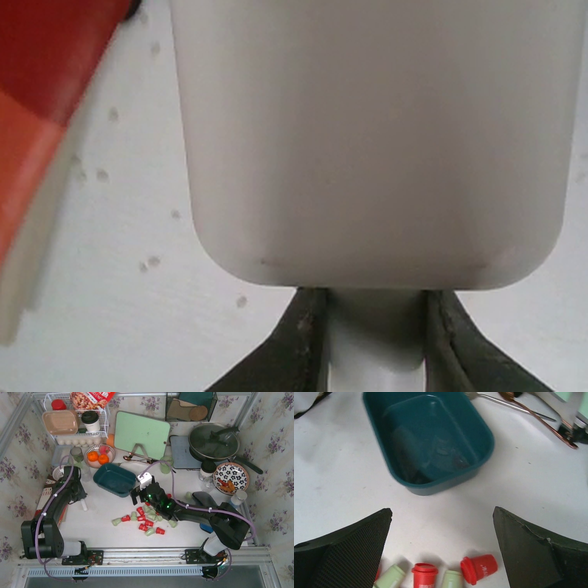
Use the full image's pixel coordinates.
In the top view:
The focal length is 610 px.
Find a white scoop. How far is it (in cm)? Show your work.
Position in the image: (379, 54)
Edge pixels: (176, 56), (579, 56)
Size in pixels = 579 − 176 = 403 px
Physical size ≈ 7.2 cm
Depth = focal length × physical size / size in pixels = 610 × 7.2 / 403 = 10.9 cm
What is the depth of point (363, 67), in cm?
10.5
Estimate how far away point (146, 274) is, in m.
0.234
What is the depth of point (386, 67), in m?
0.105
